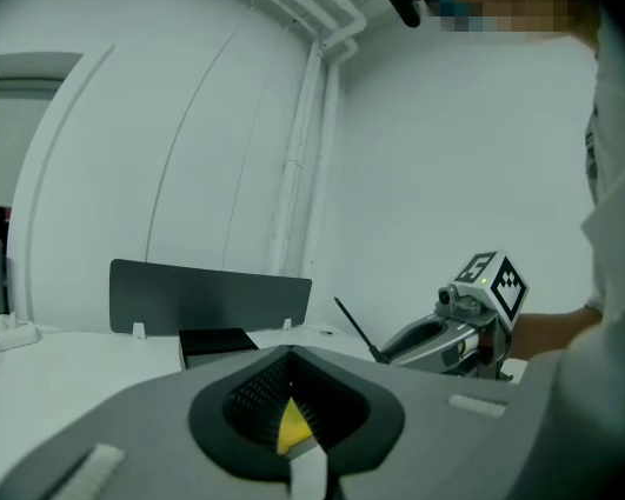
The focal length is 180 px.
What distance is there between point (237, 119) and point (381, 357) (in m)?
0.971

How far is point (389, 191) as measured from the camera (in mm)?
902

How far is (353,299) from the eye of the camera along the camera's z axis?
0.918 m

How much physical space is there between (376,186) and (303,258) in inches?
22.30

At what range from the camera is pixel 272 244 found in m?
0.787

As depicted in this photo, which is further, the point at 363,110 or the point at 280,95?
the point at 363,110

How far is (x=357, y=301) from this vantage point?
0.904 m

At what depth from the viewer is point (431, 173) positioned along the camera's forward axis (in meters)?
0.774

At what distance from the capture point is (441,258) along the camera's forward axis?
2.288 feet

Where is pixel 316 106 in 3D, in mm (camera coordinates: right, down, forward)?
(48, -955, 1012)

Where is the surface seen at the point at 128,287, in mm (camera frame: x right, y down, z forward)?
(-527, 106, 349)

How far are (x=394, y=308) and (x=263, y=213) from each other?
760 millimetres

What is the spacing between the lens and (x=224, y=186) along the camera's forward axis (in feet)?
2.177

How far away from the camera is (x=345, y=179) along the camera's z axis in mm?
1083

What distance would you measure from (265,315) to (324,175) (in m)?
0.791

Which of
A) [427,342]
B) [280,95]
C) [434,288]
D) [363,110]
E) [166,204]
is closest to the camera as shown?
[427,342]

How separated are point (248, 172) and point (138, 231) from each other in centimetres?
51.4

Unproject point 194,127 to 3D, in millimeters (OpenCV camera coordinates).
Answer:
(-462, -511, 550)

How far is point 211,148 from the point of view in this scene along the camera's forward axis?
60.9 centimetres

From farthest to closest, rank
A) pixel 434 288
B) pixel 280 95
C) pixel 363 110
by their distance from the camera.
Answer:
pixel 363 110 > pixel 280 95 > pixel 434 288

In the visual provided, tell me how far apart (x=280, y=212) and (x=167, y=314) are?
1.960 feet

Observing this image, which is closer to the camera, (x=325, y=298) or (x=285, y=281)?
(x=285, y=281)

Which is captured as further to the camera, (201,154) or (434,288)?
(434,288)
